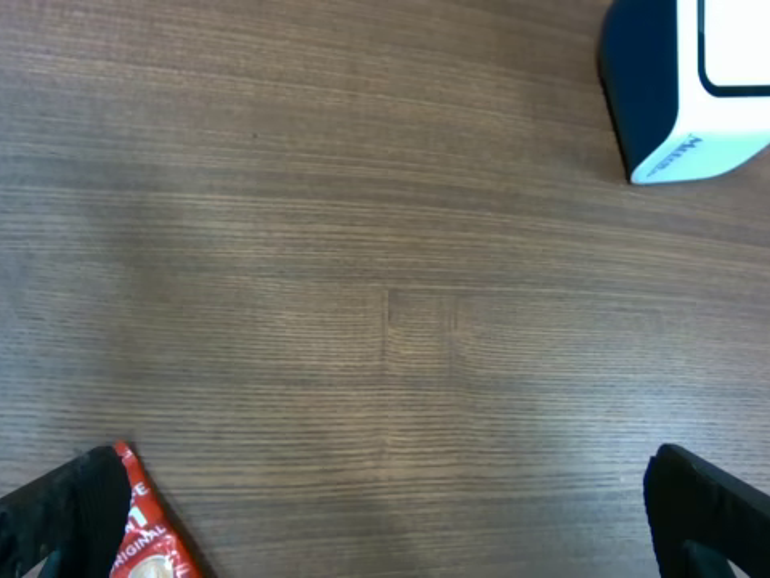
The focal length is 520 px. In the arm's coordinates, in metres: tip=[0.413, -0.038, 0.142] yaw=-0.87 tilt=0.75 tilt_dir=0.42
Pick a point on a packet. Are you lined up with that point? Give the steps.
Packet: at (151, 554)
Going straight down, the gripper lands at: (301, 446)
Gap right in the picture ≈ -0.059 m
Gap up in the picture ≈ -0.042 m
Picture right, in the arm's axes = (cos(yaw), sin(yaw)) = (cos(-0.87), sin(-0.87)) = (0.645, -0.764)
Picture up, in the arm's axes = (-sin(yaw), cos(yaw)) = (0.764, 0.645)
Move = gap right × picture right + gap up × picture up = -0.059 × (0.645, -0.764) + (-0.042) × (0.764, 0.645) = (-0.070, 0.018) m
New position = tip + move = (0.413, -0.038) + (-0.070, 0.018) = (0.343, -0.020) m
Length of the move = √((-0.070)² + 0.018²) = 0.072 m
Lined up (within 0.02 m)? 0.072 ≥ 0.02, so no
